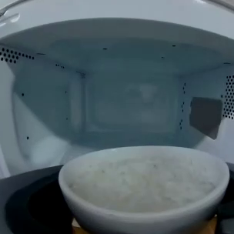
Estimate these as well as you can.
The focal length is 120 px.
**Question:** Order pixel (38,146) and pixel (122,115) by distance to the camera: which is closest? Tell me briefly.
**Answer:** Pixel (38,146), I think.

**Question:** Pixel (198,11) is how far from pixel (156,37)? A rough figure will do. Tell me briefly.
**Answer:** Around 37 millimetres, point to point.

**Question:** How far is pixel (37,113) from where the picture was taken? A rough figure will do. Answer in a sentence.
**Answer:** It's about 176 millimetres away.

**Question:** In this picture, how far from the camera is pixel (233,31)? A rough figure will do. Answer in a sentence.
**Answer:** Pixel (233,31) sits about 46 millimetres away.

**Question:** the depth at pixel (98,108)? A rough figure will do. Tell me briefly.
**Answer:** Around 342 millimetres.

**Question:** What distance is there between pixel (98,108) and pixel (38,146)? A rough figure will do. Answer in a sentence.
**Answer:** That's roughly 194 millimetres.

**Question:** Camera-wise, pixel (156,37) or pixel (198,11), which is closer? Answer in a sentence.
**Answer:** The closer one is pixel (198,11).

